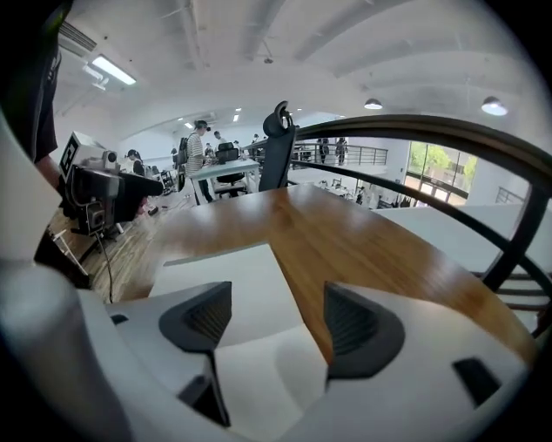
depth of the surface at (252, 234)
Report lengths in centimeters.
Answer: Around 29.4 cm.
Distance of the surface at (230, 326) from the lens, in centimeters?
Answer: Around 12.5 cm.
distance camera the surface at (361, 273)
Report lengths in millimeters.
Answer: Around 178 mm.
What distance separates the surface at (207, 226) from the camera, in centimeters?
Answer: Around 33.8 cm.
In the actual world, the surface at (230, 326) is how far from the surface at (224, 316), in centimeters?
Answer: Around 7.5 cm.
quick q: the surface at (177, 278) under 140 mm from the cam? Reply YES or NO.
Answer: NO.
